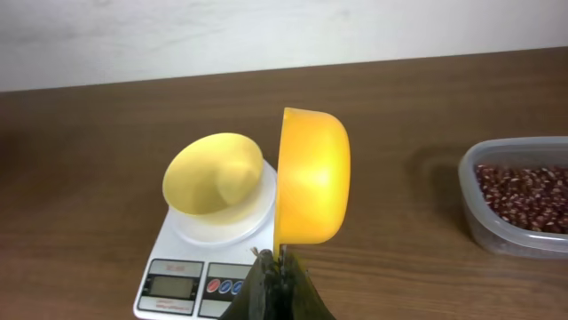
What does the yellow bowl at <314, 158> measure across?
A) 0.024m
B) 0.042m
A
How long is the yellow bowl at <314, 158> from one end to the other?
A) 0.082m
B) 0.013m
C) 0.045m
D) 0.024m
C
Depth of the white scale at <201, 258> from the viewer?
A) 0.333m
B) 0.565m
A
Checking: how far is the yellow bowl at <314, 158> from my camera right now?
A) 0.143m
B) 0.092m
B
